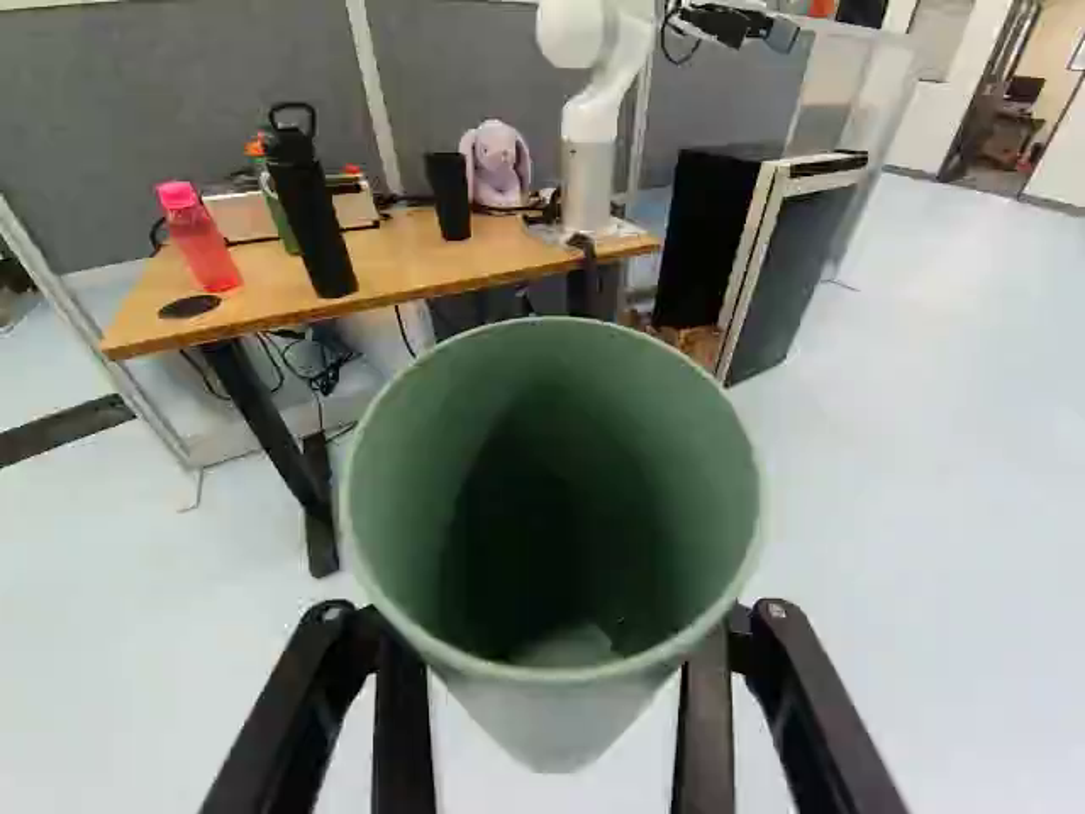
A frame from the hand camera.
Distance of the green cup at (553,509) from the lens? 6.4 inches.
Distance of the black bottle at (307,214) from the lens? 23.9 inches.
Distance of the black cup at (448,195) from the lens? 34.7 inches.
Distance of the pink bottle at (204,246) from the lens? 26.1 inches.
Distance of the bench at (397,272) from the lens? 31.3 inches.
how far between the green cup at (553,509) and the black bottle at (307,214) 26.8 inches.
